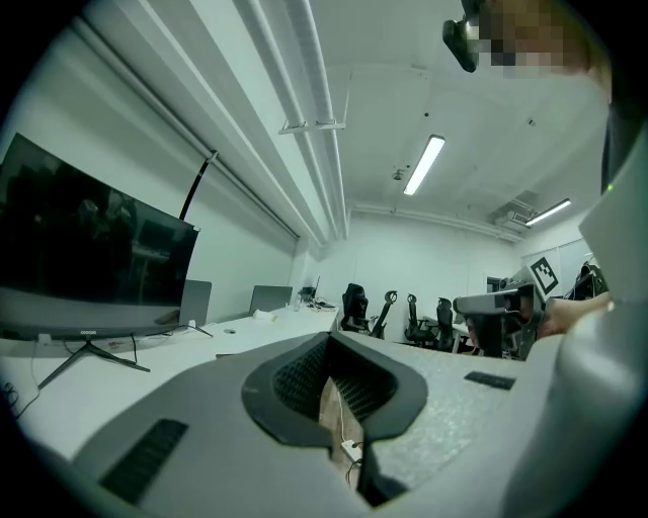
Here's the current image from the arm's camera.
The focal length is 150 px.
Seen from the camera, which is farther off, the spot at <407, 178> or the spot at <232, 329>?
the spot at <407, 178>

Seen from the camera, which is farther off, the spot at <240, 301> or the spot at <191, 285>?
the spot at <240, 301>

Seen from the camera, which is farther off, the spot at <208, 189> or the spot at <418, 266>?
the spot at <418, 266>

